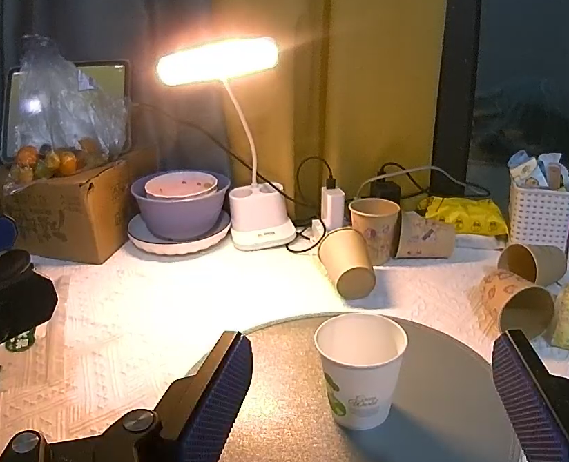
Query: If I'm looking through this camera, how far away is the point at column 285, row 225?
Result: about 71.2cm
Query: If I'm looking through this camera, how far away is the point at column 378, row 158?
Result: about 67.9cm
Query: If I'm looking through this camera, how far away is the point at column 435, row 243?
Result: about 59.2cm
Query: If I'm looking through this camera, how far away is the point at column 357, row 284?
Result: about 52.4cm
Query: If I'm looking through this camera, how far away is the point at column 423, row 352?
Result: about 41.9cm
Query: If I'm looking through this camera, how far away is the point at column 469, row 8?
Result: about 59.2cm
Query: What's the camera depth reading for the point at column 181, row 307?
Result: about 52.6cm
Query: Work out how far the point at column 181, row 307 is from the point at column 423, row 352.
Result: about 29.9cm
